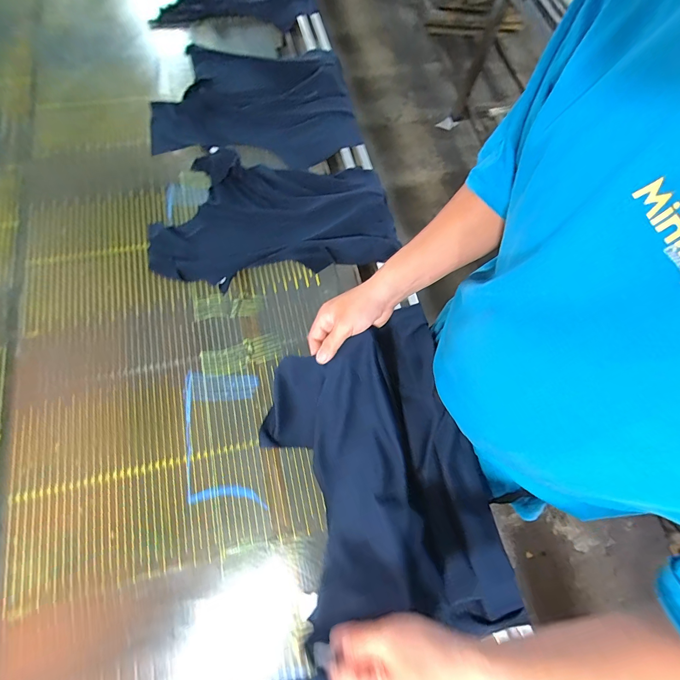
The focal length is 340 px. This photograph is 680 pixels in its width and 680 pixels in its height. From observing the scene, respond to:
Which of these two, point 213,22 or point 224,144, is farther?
point 213,22

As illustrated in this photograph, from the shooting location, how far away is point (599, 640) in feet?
0.905

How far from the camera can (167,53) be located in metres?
0.756

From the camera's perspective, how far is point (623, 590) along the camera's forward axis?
121.3cm

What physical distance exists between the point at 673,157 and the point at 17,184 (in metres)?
0.944

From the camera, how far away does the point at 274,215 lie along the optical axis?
65.8 centimetres

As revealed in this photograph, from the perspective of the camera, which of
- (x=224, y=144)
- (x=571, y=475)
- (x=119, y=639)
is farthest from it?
(x=224, y=144)

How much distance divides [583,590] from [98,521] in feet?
5.078

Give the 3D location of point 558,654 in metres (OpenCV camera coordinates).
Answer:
(0.176, 0.253, 0.276)

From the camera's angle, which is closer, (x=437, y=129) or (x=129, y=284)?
(x=129, y=284)

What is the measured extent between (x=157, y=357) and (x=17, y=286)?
27.9 cm

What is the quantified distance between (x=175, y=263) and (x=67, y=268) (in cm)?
18.5

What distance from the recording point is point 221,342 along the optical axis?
58.2cm

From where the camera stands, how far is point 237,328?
1.952ft

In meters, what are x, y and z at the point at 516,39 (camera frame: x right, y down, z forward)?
(0.946, -1.608, 1.833)

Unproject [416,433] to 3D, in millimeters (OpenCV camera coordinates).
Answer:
(119, 146, 533)

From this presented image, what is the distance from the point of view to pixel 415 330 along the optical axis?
57.4 centimetres

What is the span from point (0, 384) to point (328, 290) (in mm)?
547

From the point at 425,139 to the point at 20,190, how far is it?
1702 mm

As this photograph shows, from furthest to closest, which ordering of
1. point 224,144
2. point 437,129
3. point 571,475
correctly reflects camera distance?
point 437,129 → point 224,144 → point 571,475

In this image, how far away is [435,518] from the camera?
500mm

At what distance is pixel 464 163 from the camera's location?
5.791 ft

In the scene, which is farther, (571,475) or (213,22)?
(213,22)
